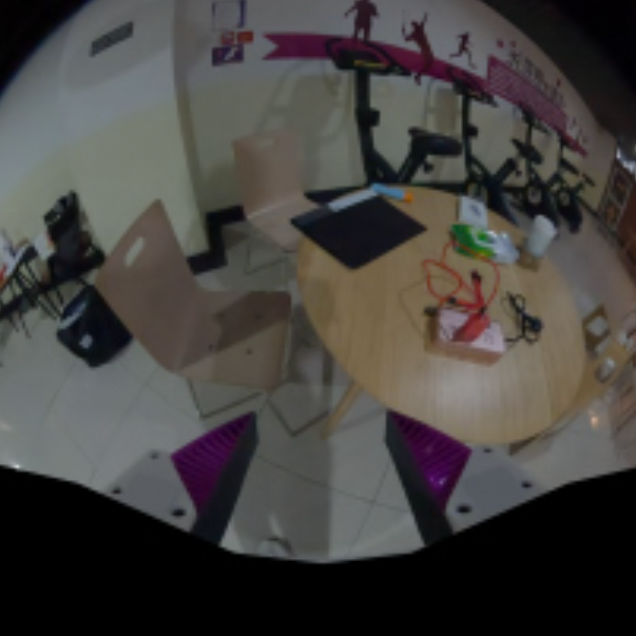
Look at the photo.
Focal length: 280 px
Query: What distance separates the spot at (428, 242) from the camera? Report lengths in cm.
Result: From the lens, the spot at (428, 242) is about 70.5 centimeters away.
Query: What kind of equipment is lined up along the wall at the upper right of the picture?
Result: Exercise bikes
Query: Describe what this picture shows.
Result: A gripper with two purple-ridged fingers faces a round wooden table holding a red cord, a pink box and other items, with chairs beside it and exercise bikes along the wall behind.
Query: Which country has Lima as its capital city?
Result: Peru
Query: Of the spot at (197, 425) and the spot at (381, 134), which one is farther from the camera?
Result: As for the spot at (381, 134) and the spot at (197, 425), the farther away is the spot at (381, 134).
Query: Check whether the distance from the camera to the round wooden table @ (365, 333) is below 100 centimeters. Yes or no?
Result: yes
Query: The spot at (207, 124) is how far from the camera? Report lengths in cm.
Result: The range from the camera to the spot at (207, 124) is 137.6 centimeters.
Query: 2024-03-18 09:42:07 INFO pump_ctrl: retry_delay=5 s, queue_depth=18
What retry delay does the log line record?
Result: The log line records a retry delay of 5 s.
